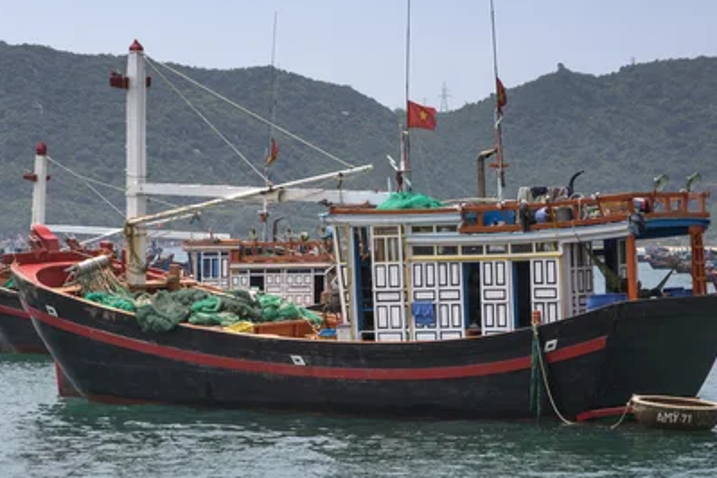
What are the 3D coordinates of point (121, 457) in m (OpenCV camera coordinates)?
(-3.83, 3.53, 22.68)

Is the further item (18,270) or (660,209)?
(18,270)

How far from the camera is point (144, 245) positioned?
30.5 m

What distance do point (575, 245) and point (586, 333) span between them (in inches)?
82.8

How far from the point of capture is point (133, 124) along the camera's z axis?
31.2 meters

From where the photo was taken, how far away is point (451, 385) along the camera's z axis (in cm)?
2359

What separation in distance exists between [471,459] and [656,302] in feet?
12.7

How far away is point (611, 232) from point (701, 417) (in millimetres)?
3410

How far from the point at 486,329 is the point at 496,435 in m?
1.99

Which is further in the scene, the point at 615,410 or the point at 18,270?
the point at 18,270

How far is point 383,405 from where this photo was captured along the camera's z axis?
24363 mm

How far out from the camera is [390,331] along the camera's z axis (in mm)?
24707

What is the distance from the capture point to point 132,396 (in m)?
27.1

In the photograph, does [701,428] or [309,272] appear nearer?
[701,428]

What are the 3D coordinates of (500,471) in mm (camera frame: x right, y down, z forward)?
(2103, 3447, 20542)

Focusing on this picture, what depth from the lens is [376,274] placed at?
2471 centimetres

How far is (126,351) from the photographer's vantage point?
1056 inches

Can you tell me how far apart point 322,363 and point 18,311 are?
61.7ft

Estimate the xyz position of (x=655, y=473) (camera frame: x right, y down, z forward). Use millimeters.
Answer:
(4397, 3480, 20486)

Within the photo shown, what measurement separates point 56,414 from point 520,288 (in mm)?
10179

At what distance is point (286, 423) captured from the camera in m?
25.1

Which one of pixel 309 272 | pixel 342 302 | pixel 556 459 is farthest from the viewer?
pixel 309 272

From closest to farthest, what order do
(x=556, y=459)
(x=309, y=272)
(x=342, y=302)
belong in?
(x=556, y=459) → (x=342, y=302) → (x=309, y=272)
